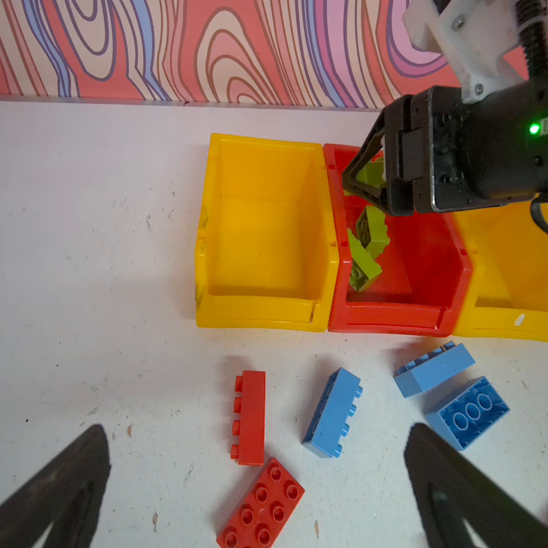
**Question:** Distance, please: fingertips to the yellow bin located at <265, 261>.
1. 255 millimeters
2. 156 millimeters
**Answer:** 1

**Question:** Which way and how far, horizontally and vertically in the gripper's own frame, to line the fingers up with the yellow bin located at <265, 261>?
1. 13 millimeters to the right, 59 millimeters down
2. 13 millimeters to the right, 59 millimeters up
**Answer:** 1

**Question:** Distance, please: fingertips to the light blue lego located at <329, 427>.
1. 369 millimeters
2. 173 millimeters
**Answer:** 2

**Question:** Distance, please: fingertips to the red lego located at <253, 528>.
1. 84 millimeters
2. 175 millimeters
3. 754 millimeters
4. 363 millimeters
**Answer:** 2

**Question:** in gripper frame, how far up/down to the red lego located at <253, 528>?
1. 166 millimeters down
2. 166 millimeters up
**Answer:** 1

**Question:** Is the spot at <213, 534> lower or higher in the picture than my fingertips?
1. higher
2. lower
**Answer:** 2

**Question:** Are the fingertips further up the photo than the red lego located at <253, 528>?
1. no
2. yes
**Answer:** 2

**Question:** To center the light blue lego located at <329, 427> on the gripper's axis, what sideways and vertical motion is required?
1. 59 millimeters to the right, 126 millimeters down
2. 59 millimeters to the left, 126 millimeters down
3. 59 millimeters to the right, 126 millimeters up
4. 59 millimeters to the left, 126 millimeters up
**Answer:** 1

